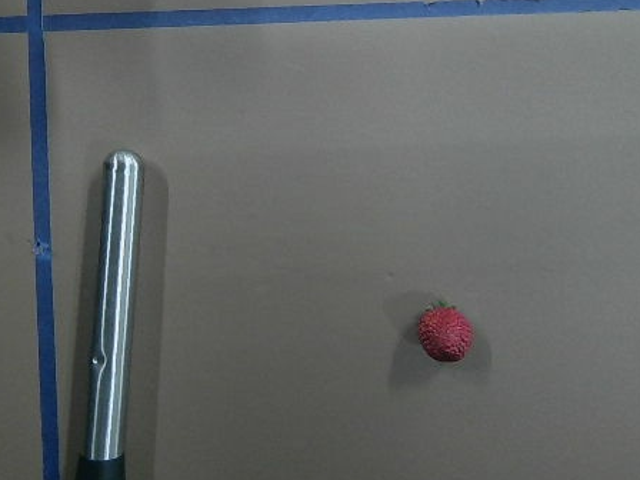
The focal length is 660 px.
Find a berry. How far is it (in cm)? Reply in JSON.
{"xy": [445, 330], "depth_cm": 36.9}
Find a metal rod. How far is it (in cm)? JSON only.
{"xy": [112, 345], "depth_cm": 37.3}
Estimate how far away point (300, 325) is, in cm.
39.3
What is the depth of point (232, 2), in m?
0.396
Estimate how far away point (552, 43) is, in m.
0.397
